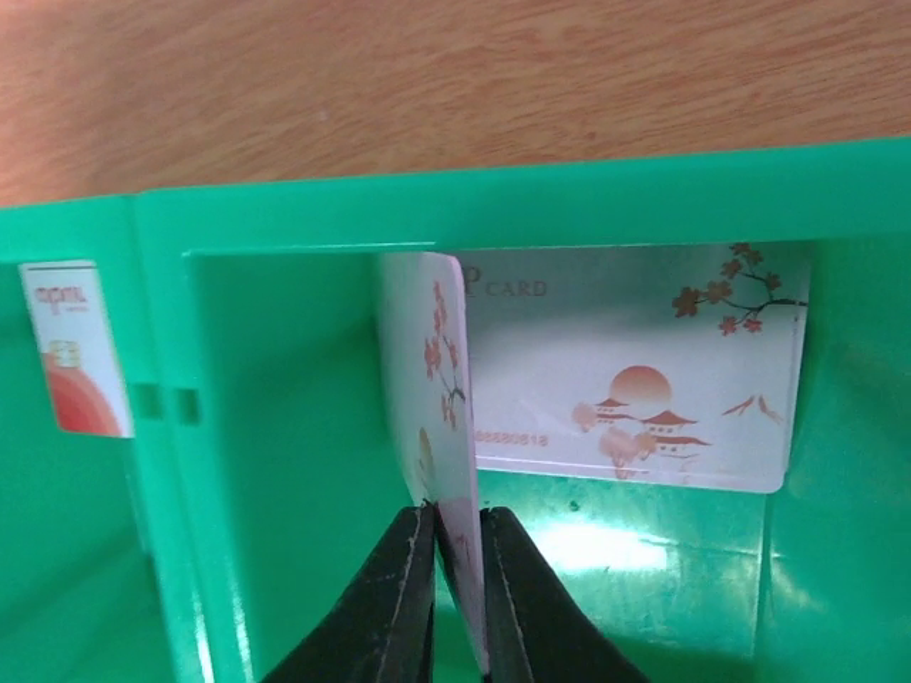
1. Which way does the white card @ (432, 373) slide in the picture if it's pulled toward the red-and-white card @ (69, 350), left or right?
Left
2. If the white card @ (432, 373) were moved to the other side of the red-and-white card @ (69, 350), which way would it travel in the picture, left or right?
Left
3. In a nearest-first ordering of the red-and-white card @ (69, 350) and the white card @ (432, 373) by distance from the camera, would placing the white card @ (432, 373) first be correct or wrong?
Correct
